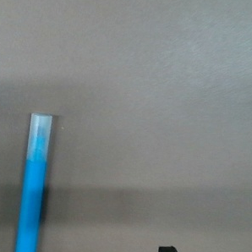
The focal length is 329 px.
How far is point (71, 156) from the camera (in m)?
0.249
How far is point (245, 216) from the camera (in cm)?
24.9
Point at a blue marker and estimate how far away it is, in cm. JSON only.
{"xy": [32, 200], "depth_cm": 24.2}
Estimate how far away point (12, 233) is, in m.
0.260
